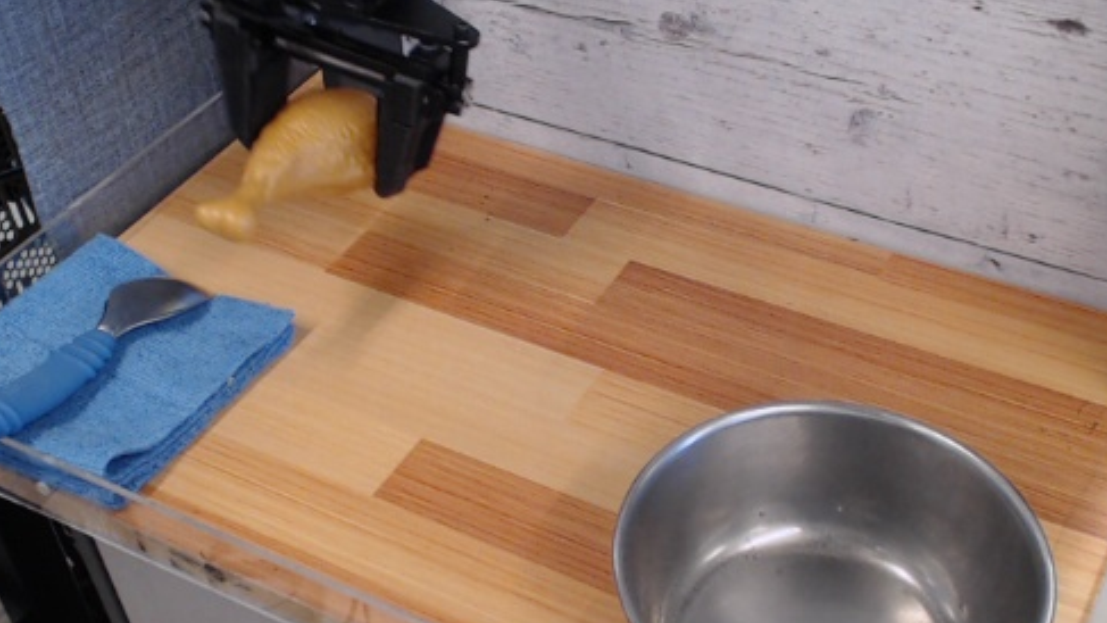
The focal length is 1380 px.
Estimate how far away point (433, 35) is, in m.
0.454
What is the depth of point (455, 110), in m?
0.471
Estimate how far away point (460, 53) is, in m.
0.460
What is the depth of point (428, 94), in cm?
46.6
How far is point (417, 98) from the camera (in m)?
0.463
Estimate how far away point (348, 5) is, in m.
0.454
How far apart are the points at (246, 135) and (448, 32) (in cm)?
9.3
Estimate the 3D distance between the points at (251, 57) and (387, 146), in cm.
5.7
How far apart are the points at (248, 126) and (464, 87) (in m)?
0.086
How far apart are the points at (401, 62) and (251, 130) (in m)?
0.067
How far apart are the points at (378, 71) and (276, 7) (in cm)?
4.8
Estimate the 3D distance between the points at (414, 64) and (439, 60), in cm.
0.9
